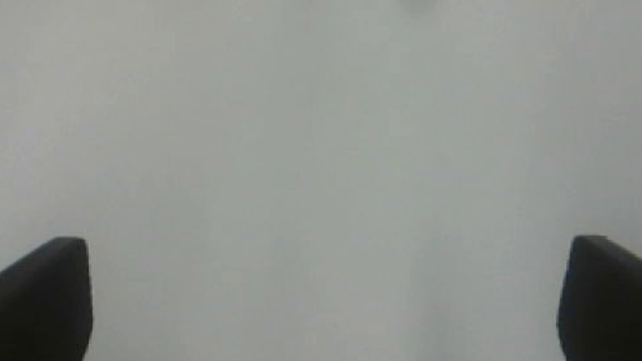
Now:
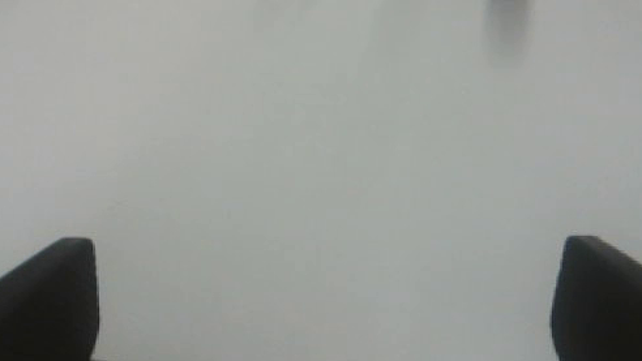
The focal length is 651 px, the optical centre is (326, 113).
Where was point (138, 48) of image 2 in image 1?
[46, 42]
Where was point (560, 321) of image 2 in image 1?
on the gripper
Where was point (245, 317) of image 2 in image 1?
[194, 312]
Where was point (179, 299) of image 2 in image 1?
[129, 304]
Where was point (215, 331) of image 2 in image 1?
[168, 330]
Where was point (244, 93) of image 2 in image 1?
[162, 79]
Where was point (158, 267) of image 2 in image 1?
[105, 276]
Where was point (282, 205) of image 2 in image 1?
[215, 195]
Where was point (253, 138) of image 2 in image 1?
[178, 128]
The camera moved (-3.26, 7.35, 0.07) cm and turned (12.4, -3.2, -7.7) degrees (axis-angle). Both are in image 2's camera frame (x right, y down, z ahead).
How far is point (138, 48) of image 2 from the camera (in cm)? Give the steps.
Match in image 1: (46, 42)
Lens distortion: small
Corrected for the turn = (46, 42) rotated by (-12.4, 3.2, 7.7) degrees = (92, 149)
Shift in y = 149 - 48 = 101 px
Pixels from centre = 149 - 113 = 36 px
Depth = (focal length * move down - pixels from centre * move ahead) / shift = (651 * 7.35 - 36 * 0.07) / 101 = (4784.85 - 2.52) / 101 = 4782.33 / 101 = 47.3 cm
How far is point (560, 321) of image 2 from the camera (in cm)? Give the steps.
Match in image 1: it moves with the camera, so can't triangulate
Estimated depth: about 11.9 cm
